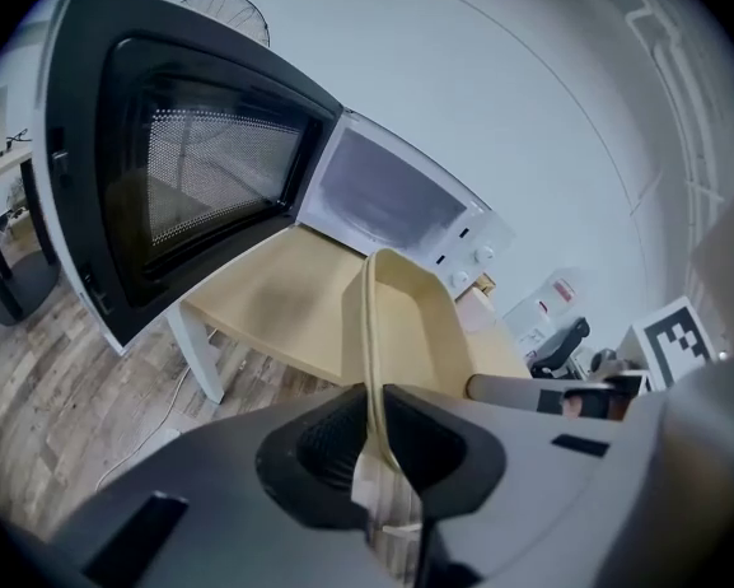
**What's the distance to point 327,167 from the camera position, in cm? Number only.**
33.8

**How far from the camera would you say the container at 411,318 is, in cm? Number only.**
19.5

**Camera-to-point 369,237 range, in cm? Number only.**
43.7

**Depth to point 326,253, please. [cm] Number only.**
39.9

**I'd like to know the distance between the container at 411,318 and point 309,247. [cm] Number only.**
28.0

**How far off is point 304,245 from whoever took this picture, in cm? Number only.**
38.3

**Which is farther away in this picture, point 309,247 or point 313,294?**
point 309,247

